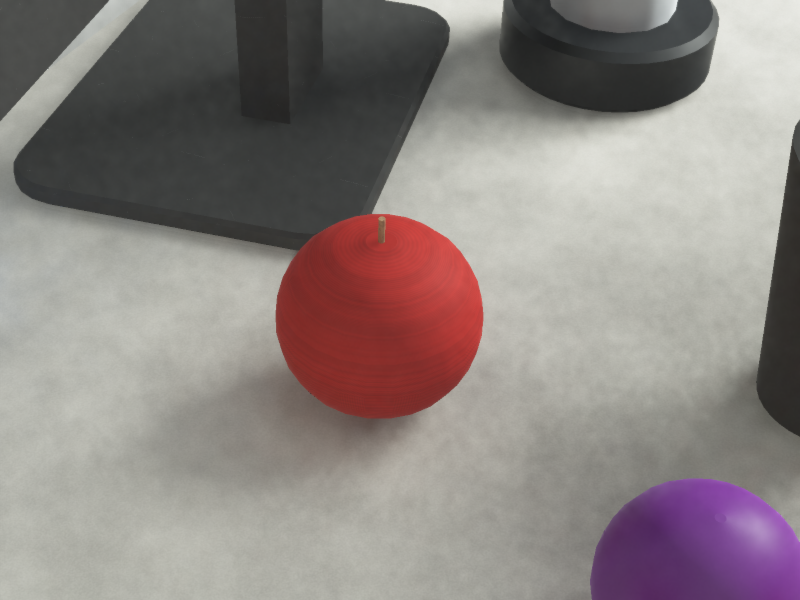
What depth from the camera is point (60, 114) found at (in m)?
0.622

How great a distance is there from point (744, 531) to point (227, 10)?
450 millimetres

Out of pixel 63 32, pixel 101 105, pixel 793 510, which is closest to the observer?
pixel 63 32

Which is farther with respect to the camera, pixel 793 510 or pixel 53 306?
pixel 53 306

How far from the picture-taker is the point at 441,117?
2.126 ft

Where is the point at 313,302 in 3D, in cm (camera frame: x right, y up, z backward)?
(-3.0, -0.1, -44.8)

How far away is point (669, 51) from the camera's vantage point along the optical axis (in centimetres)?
63.8

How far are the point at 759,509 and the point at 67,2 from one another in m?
0.277

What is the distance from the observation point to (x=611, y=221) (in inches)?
23.10

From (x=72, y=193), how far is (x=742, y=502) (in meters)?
0.336

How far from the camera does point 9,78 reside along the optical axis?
39.9cm

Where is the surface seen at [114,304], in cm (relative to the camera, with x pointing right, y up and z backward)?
(-12.0, -0.2, -53.3)

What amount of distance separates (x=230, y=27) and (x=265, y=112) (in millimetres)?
94

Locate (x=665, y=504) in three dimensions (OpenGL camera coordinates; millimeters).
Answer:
(79, -61, -380)

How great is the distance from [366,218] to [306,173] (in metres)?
0.128

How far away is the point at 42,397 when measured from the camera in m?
0.492

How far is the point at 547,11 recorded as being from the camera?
0.663 metres

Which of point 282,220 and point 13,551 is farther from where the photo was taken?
point 282,220

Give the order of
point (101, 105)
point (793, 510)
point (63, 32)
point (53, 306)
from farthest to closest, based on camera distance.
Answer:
point (101, 105), point (53, 306), point (793, 510), point (63, 32)

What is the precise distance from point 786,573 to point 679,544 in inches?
1.26

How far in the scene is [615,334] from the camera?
0.529 meters

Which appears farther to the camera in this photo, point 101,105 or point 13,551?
point 101,105

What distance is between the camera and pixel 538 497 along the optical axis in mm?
462
